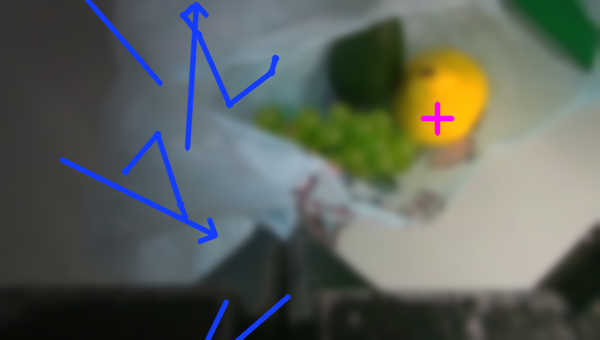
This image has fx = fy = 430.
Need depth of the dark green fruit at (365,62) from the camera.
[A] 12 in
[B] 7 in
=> A
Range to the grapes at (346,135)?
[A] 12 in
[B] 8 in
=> A
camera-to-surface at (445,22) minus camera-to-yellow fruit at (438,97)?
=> 2 in
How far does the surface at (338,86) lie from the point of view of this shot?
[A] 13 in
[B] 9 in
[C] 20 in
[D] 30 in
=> A
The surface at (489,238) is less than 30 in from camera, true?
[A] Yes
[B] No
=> A
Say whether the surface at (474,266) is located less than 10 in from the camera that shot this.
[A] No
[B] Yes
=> A
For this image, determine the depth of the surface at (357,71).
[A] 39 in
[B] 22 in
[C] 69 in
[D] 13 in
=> D
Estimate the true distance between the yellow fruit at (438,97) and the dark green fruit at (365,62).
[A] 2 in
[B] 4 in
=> A
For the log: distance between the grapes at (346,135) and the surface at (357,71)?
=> 2 in
